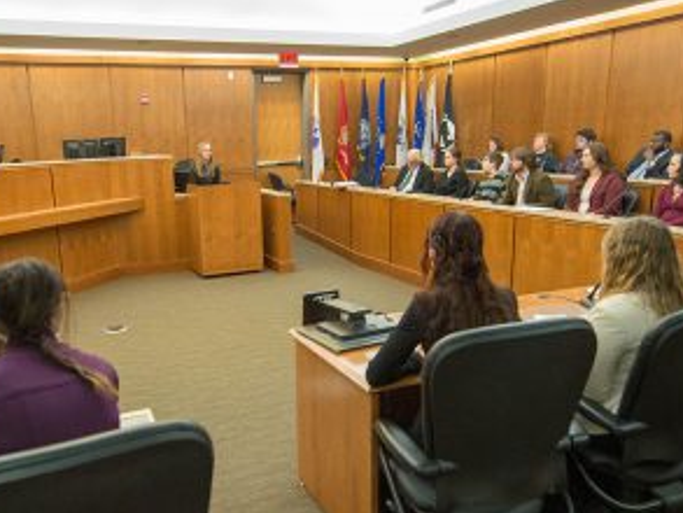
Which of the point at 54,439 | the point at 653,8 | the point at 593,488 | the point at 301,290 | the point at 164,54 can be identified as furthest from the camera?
the point at 164,54

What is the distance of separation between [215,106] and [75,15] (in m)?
2.79

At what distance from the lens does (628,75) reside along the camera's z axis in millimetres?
7978

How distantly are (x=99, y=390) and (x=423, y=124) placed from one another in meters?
9.63

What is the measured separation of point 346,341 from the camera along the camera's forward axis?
7.54 ft

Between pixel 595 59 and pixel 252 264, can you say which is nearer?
pixel 252 264

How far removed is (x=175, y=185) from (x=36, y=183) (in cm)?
208

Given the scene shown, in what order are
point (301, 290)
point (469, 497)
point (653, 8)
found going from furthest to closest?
point (653, 8) > point (301, 290) > point (469, 497)

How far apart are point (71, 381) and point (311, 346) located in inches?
44.1

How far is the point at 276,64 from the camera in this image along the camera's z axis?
1032 cm

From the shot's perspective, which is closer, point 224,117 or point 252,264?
point 252,264

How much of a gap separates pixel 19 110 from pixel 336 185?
185 inches

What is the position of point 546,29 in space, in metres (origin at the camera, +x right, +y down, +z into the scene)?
(2.66, -3.00, 8.84)

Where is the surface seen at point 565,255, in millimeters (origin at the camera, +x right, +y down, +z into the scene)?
(1433, -7, 4367)

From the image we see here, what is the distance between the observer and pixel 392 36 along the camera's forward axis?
973 centimetres

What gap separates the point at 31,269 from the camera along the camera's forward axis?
138 cm

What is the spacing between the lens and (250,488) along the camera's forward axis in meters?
2.67

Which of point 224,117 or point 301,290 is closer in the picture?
point 301,290

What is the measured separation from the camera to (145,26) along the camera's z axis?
8.06 meters

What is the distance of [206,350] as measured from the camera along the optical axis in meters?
4.30

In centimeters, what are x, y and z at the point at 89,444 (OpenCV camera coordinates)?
(-37, 27, 91)

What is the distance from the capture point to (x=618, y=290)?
2.12 meters

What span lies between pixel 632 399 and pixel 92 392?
1.45 meters
